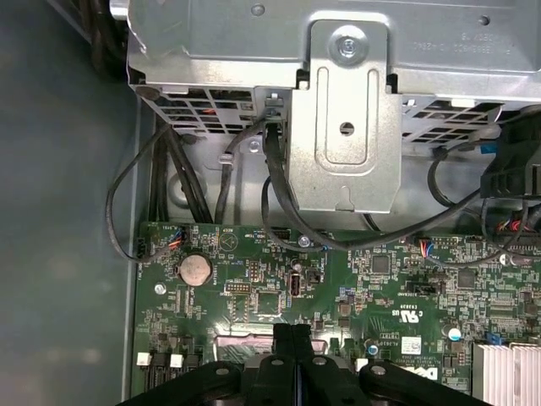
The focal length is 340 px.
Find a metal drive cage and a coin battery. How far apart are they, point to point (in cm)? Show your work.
Metal drive cage: at (342, 111), depth ≈ 14.5 cm
Coin battery: at (193, 269), depth ≈ 21.7 cm
Difference in the image plane ≈ 11.5 cm
Depth difference = 21.7 - 14.5 = 7.2 cm
Total distance = sqrt(difference in the image plane^2 + depth difference^2) = sqrt(11.5^2 + 7.2^2) = 13.6 cm
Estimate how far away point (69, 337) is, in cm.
15.1
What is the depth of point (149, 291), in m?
0.222
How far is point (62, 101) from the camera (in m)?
0.138
